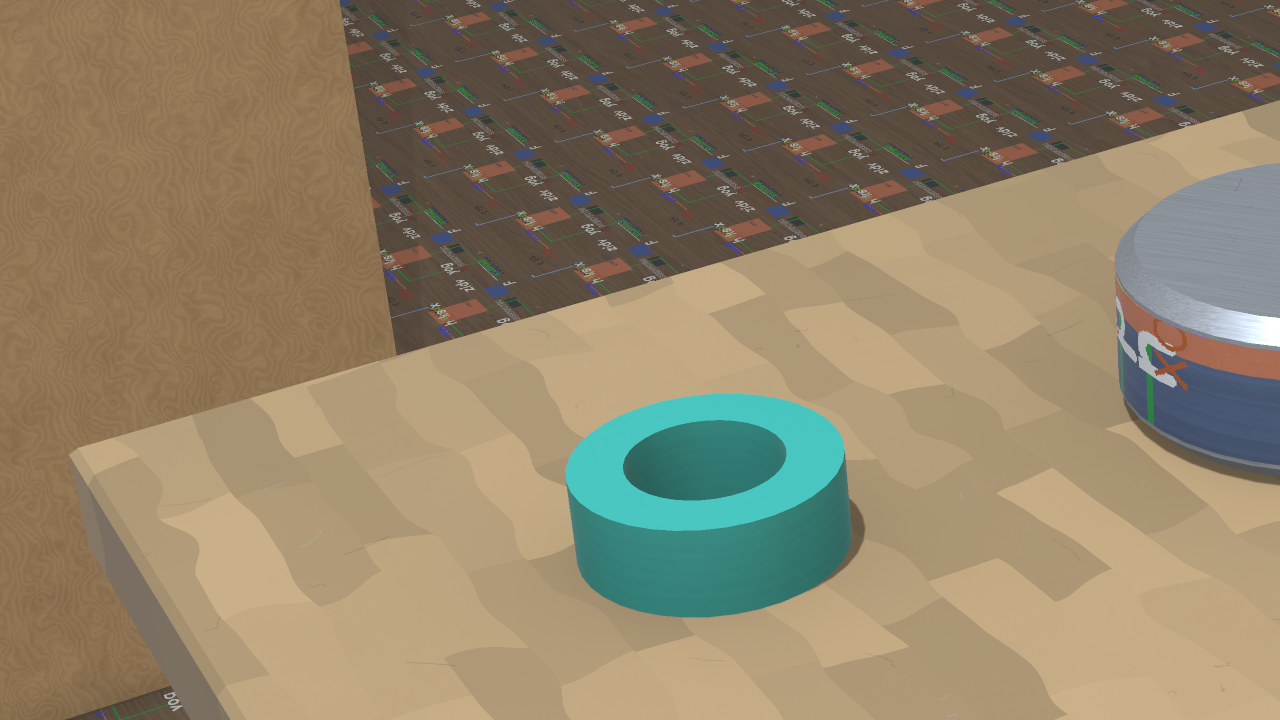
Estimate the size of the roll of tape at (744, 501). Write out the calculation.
Physical span ≈ 5.3 cm
Edge pixels: (571, 520), (847, 490)
Apparent span = √((847 - 571)² + (520 - 490)²) = 278 px
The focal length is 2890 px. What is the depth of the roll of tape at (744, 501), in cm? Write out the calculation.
Distance = focal length · physical span / apparent span = 2890 · 5.3 / 278 = 55.1 cm
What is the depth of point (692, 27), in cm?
351.8
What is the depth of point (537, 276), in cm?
292.2
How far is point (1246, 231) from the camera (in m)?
0.591
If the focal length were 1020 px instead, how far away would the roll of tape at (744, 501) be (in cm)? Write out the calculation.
Distance = focal length · physical span / apparent span = 1020 · 5.3 / 278 = 19.4 cm
